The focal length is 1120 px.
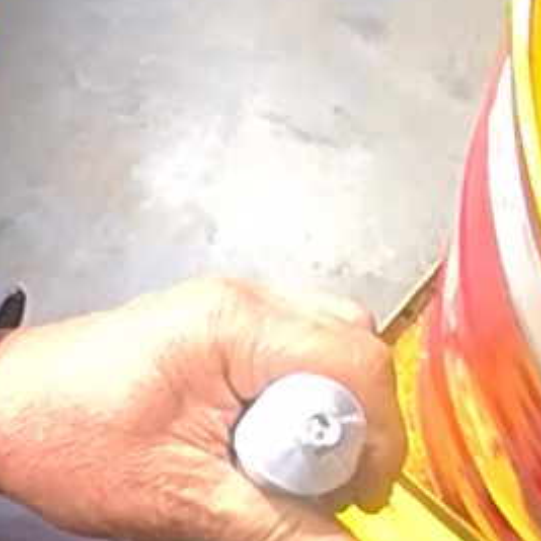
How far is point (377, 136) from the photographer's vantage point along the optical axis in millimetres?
1420

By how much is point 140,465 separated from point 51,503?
2.8 centimetres

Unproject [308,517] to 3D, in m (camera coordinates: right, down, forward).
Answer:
(0.011, 0.068, 0.303)

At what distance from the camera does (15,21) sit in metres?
1.508

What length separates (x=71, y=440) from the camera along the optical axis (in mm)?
305

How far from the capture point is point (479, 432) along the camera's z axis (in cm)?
85.1

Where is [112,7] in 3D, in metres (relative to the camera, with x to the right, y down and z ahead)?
(-0.203, -0.340, 1.507)

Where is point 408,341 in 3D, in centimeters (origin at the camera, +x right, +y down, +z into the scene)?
(15.8, 8.2, 127.4)

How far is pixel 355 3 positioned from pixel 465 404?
2.615ft

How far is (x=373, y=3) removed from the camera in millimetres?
1508

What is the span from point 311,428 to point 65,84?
1.264 meters

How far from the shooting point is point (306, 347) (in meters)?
0.307

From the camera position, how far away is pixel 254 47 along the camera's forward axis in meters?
1.484

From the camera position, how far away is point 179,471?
0.304 m

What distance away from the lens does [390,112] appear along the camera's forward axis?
1439mm
